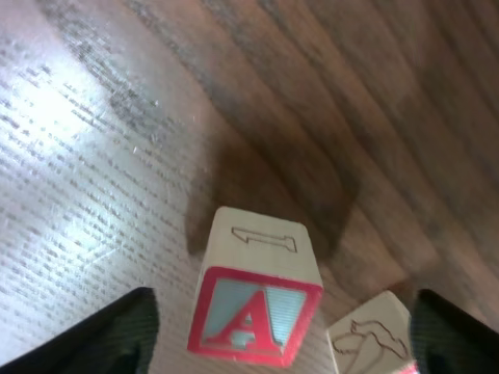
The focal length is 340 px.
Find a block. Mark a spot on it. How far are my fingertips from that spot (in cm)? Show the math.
Where the fingertips would meet: pixel (277, 306), depth: about 9.5 cm
Block: pixel (259, 294), depth: about 8.2 cm
Ahead = object depth - fingertip depth = 8.2 - 9.5 = -1.3 cm
Right of the fingertips: about -0.4 cm
Down from the fingertips: about -0.7 cm
Total distance = sqrt(ahead^2 + right^2 + down^2) = sqrt((-1.3)^2 + (-0.4)^2 + (-0.7)^2) = 1.5 cm
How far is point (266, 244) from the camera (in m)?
0.092
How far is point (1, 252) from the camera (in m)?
0.105
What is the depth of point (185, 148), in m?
0.097
